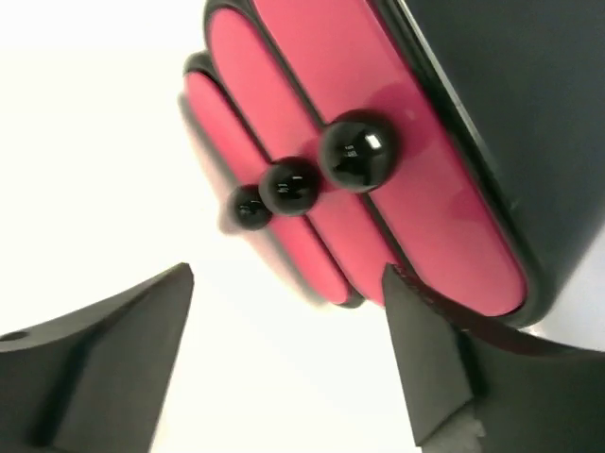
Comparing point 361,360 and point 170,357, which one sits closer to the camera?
point 170,357

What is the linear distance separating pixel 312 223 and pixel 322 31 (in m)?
0.115

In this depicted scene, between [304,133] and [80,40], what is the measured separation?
175mm

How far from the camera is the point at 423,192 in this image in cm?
14.5

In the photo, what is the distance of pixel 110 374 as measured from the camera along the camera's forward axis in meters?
0.088

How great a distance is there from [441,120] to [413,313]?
0.064m

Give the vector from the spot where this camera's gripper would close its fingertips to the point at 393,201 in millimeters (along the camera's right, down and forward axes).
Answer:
(45, -30, 10)

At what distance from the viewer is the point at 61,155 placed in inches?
8.92

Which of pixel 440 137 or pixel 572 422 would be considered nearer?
pixel 572 422

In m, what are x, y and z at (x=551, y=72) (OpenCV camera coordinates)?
(0.097, -0.063, 0.143)

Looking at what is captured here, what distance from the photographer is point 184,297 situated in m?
0.143

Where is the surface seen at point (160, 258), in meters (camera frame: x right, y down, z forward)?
(-0.095, 0.017, 0.245)

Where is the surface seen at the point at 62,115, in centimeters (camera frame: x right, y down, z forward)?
(-15.0, -7.3, 22.9)

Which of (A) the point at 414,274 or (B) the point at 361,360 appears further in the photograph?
(B) the point at 361,360

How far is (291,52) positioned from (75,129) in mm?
160

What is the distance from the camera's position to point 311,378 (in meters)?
0.282

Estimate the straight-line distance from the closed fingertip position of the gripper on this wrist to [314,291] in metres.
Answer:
0.145

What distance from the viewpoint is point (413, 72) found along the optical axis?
119 mm

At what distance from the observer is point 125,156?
24.2 cm

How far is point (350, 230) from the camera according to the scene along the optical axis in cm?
19.8

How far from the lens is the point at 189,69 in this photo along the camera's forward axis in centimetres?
22.9

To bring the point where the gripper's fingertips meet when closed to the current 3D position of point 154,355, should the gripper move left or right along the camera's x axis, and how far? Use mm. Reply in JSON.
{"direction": "left", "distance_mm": 39}

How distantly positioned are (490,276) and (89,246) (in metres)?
0.222

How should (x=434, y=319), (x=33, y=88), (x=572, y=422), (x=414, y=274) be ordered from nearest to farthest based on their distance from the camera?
(x=572, y=422) → (x=434, y=319) → (x=414, y=274) → (x=33, y=88)

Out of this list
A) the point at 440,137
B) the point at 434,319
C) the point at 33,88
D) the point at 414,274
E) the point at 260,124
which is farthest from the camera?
the point at 33,88

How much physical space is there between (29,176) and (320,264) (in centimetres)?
18.6

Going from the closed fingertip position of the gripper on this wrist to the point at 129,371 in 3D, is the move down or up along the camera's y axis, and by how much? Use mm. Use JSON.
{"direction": "down", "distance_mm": 20}
